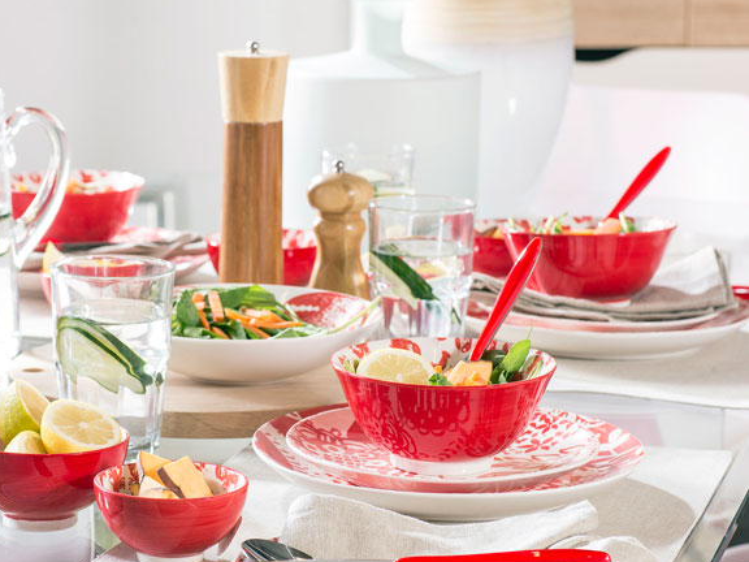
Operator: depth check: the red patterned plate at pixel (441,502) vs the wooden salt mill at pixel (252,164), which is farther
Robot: It would be the wooden salt mill.
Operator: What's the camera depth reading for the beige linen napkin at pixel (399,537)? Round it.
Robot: Around 1.5 m.
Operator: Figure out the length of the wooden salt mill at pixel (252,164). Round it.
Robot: I make the wooden salt mill at pixel (252,164) about 0.2 m.
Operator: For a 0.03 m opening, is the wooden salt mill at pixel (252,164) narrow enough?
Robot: nope
